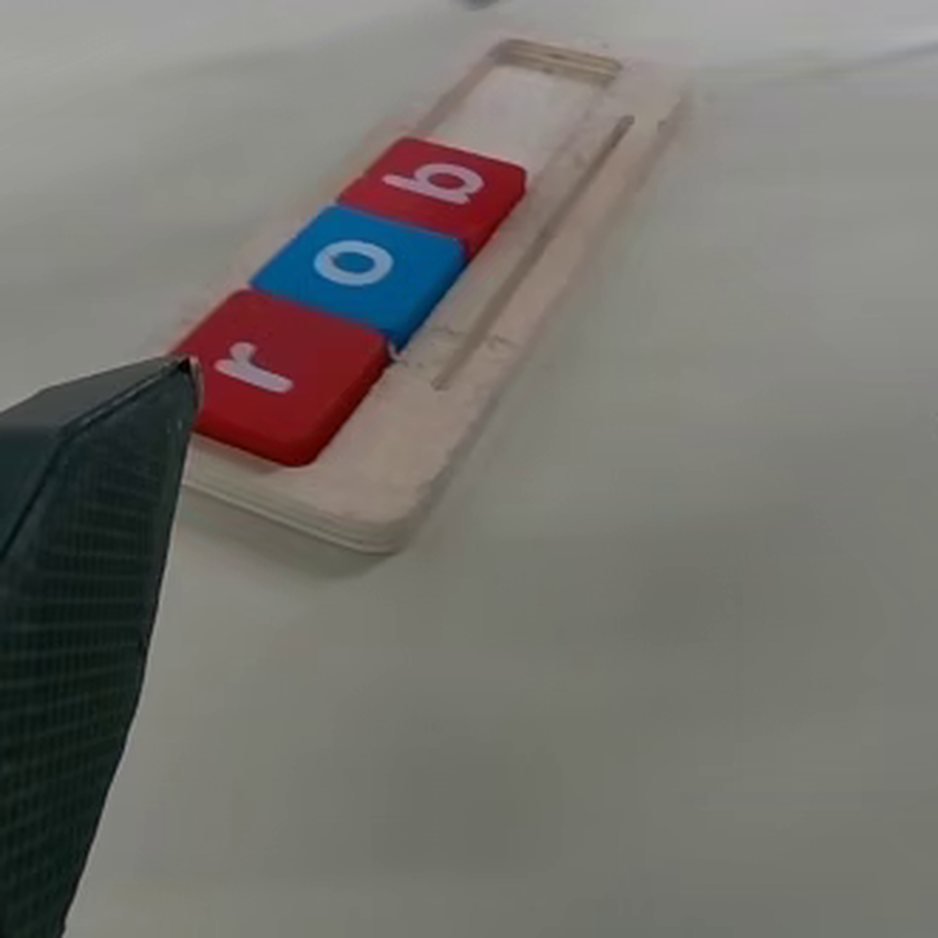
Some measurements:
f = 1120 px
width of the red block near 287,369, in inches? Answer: 1.2 inches
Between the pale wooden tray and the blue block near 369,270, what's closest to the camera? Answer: The blue block
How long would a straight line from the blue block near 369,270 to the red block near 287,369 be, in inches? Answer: 1.2 inches
